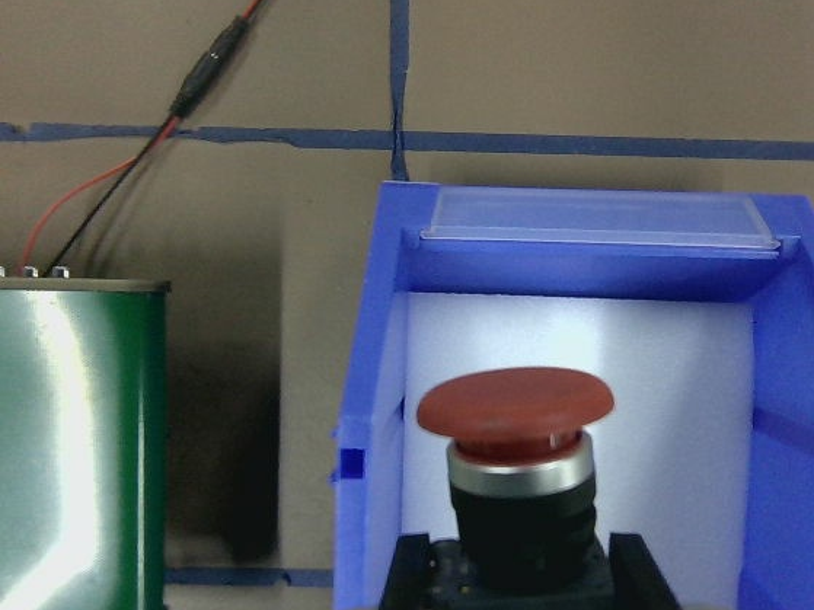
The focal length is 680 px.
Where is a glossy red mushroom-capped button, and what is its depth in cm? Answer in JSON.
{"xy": [506, 412], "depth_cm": 13.2}
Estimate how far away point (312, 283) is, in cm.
36.3
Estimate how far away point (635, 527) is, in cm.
33.9
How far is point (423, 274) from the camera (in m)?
0.32
